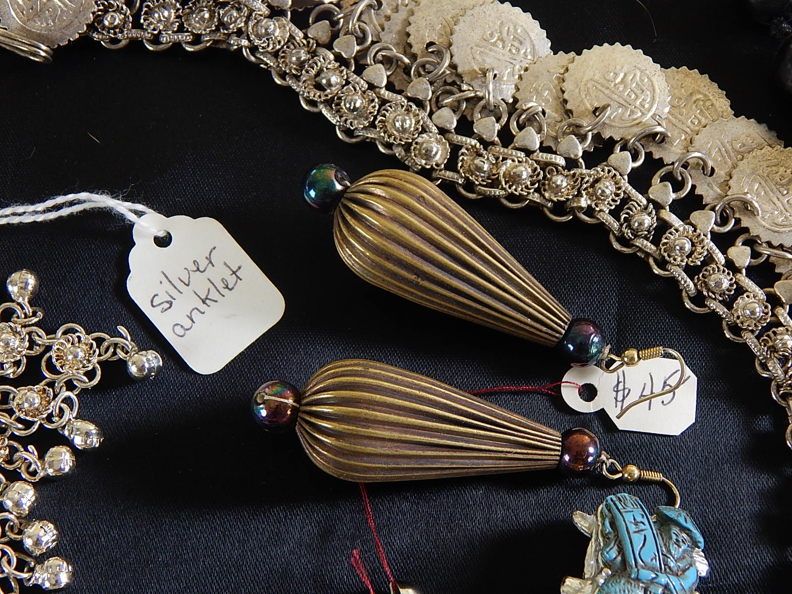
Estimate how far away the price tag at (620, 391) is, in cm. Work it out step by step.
Edges: (560, 388), (696, 400)
Actual span ≈ 2.4 cm
Apparent span = √((696 − 560)² + (400 − 388)²) = 137 px
Focal length ≈ 1580 px
Depth = focal length × actual span ÷ apparent span = 1580 × 2.4 ÷ 137 = 27.7 cm
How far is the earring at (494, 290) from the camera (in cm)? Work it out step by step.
Edges: (310, 173), (652, 400)
Actual span ≈ 7.1 cm
Apparent span = √((652 − 310)² + (400 − 173)²) = 410 px
Depth = focal length × actual span ÷ apparent span = 1580 × 7.1 ÷ 410 = 27.4 cm
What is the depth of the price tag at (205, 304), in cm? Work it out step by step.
Edges: (141, 217), (249, 345)
Actual span ≈ 2.8 cm
Apparent span = √((249 − 141)² + (345 − 217)²) = 167 px
Depth = focal length × actual span ÷ apparent span = 1580 × 2.8 ÷ 167 = 26.5 cm
